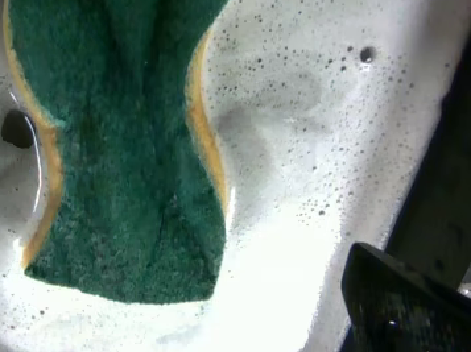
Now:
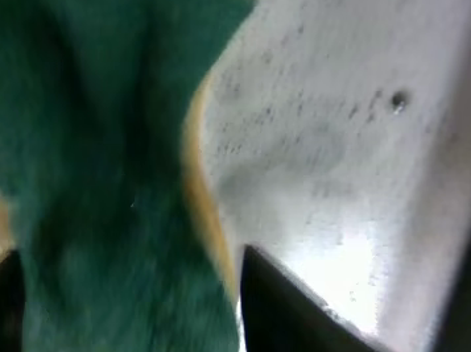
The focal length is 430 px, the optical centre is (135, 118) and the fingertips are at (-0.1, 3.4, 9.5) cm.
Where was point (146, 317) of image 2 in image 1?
[157, 211]
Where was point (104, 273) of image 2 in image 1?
[126, 176]
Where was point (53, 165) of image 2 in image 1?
[90, 96]
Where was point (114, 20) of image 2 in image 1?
out of view
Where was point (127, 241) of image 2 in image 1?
[144, 153]
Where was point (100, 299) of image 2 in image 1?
[123, 196]
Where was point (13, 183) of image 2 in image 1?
[60, 109]
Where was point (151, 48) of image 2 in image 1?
[166, 10]
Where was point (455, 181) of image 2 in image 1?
[411, 121]
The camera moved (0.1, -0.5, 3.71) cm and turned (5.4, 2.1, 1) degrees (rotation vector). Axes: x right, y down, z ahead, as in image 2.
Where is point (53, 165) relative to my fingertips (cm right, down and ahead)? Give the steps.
Same point in image 1: (90, 96)
Lens distortion: small
Without the rotation = (90, 96) rotated by (-5.4, -2.1, -1) degrees = (74, 137)
Parallax in y = 137 - 165 = -28 px
Pixels from centre = 137 - 118 = 19 px
Depth = (focal length × move down - pixels from centre × move ahead) / parallax = (430 × (-0.5) - 19 × 3.71) / (-28) = (-215 - 70.49) / (-28) = -285.49 / (-28) = 10.2 cm
Right of the camera = (x - centre x) × depth / focal length = (53 - 135) × 10.2 / 430 = -1.9 cm
Down from the camera = (y - centre y) × depth / focal length = (165 - 118) × 10.2 / 430 = 1.1 cm
From the fingertips = (right, down, depth) - fingertips = (-1.9, 1.1, 10.2) - (-0.1, 3.4, 9.5) = (-1.8, -2.3, 0.7) cm
Between the fingers? no
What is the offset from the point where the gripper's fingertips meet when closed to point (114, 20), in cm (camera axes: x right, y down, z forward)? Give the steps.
Same point in image 1: out of view, so can't triangulate
Depth ≈ 9.6 cm
Right of the camera = (x - centre x) × depth / focal length = (114 - 135) × 9.6 / 430 = -0.5 cm
Down from the camera = (y - centre y) × depth / focal length = (20 - 118) × 9.6 / 430 = -2.2 cm
From the fingertips = (right, down, depth) - fingertips = (-0.5, -2.2, 9.6) - (-0.1, 3.4, 9.5) = (-0.4, -5.6, 0.1) cm
Between the fingers? no
